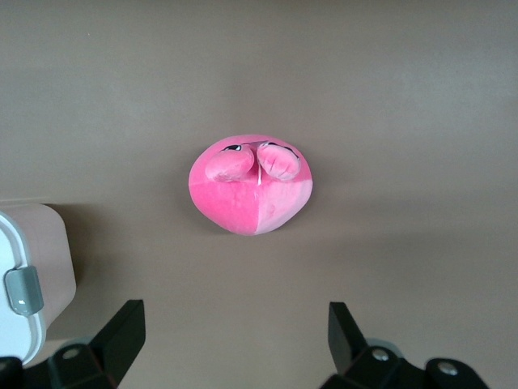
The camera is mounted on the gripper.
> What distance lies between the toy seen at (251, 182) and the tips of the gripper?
245 millimeters
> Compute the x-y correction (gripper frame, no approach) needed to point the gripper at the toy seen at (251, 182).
right: 1 millimeter; up: 49 millimeters
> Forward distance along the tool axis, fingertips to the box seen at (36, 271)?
267 millimeters
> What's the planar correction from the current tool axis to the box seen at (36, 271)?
left: 301 millimeters and down: 77 millimeters
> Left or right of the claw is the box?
left
